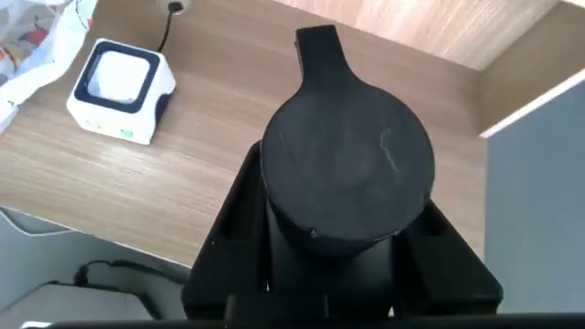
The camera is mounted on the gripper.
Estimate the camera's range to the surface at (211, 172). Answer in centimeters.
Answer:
41.0
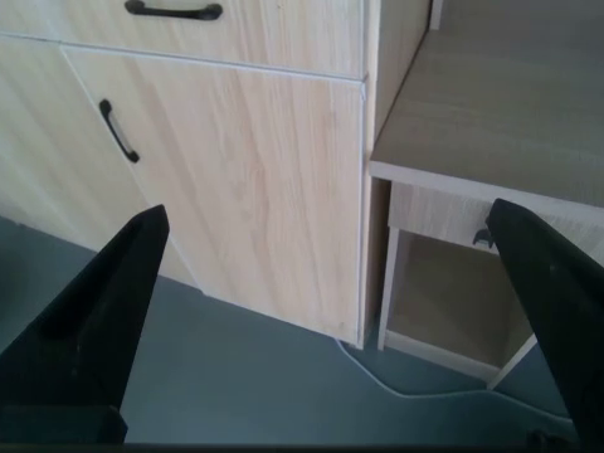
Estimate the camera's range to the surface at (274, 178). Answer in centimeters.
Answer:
60.3
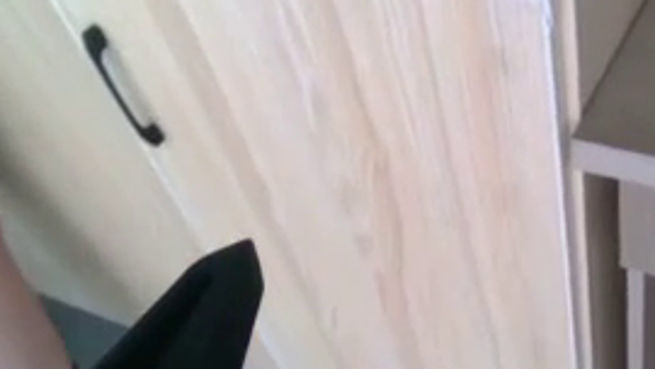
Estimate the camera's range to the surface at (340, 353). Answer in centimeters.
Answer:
94.4
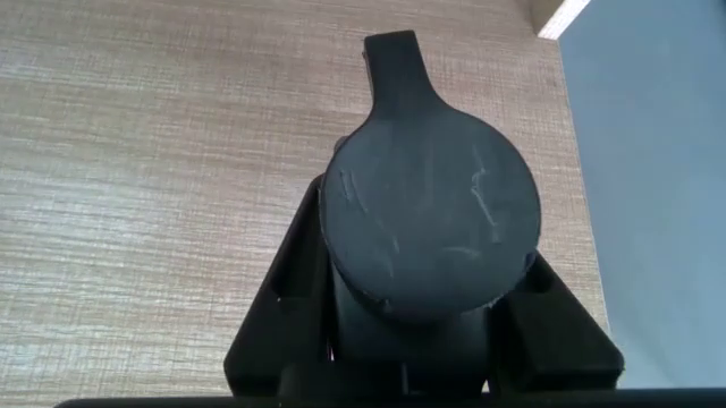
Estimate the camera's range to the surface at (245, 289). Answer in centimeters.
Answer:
17.3
